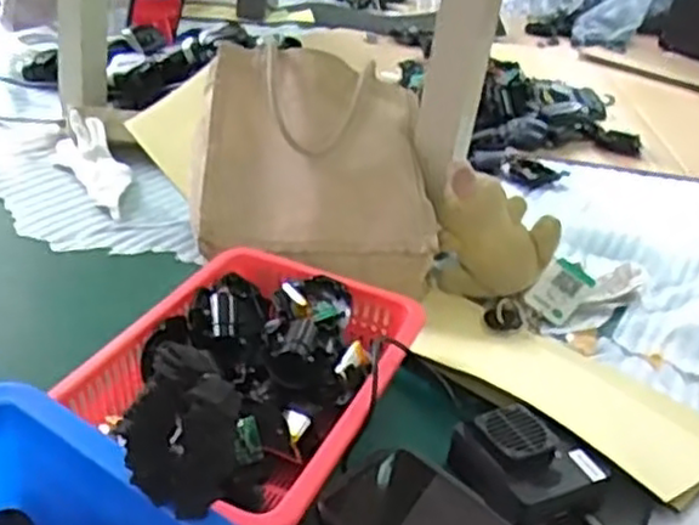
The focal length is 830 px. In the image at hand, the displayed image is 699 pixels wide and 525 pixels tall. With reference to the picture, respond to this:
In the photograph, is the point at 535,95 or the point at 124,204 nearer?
the point at 124,204

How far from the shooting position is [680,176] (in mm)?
1085

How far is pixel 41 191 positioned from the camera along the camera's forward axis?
0.825 meters

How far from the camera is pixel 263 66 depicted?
717 mm

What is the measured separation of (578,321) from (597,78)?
0.780 m

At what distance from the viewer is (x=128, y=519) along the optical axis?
0.409 m

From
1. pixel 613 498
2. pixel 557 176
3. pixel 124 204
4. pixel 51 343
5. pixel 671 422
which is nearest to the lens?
pixel 613 498

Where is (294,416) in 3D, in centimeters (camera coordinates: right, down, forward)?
(-3.5, 9.8, 52.6)

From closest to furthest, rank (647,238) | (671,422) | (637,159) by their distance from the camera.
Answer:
(671,422) → (647,238) → (637,159)

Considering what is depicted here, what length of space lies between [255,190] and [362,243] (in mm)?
101

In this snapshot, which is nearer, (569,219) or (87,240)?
(87,240)

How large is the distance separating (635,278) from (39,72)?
768 mm

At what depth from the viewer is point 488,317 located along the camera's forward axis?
0.705 metres

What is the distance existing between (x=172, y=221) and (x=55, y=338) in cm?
16.9

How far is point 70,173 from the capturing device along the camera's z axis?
0.861 meters

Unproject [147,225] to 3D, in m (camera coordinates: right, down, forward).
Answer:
(-0.198, -0.036, 0.801)

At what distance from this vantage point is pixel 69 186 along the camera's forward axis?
83.7 cm

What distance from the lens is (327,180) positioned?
0.696 metres

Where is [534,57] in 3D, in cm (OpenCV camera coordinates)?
(32.5, -35.9, 147.1)

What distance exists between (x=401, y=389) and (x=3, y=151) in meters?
0.570

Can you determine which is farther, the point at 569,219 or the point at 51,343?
the point at 569,219

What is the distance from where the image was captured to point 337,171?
0.694 m

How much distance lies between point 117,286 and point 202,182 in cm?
12.9
